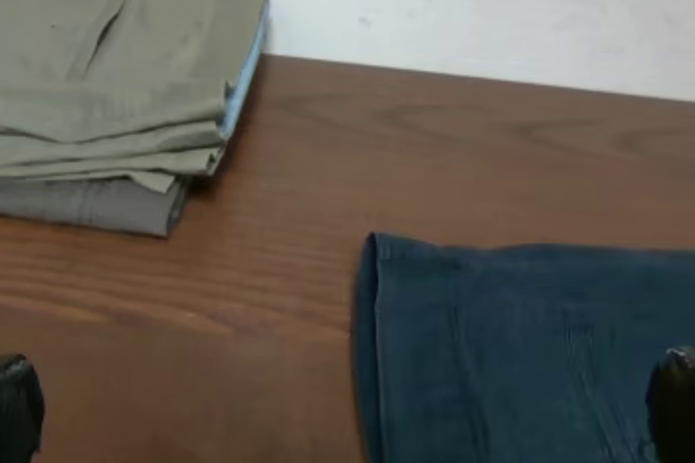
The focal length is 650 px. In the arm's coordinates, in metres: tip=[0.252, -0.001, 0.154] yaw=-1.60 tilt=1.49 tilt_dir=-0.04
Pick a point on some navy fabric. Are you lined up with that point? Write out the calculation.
Navy fabric: at (511, 337)
Spot straight below the gripper: below the image
Error right in the image: about 0.109 m
Error up in the image: about 0.174 m
Image right, in the arm's axes = (cos(yaw), sin(yaw)) = (cos(-1.60), sin(-1.60)) = (-0.029, -1.000)
Image up, in the arm's axes = (-sin(yaw), cos(yaw)) = (1.000, -0.029)
Move = error right * image right + error up * image up = 0.109 * (-0.029, -1.000) + 0.174 * (1.000, -0.029) = (0.171, -0.114) m
Goal = tip + move = (0.252, -0.001) + (0.171, -0.114) = (0.423, -0.115) m
Length of the move = sqrt(0.171^2 + (-0.114)^2) = 0.206 m
Lined up (within 0.02 m)? 0.206 >= 0.02, so no
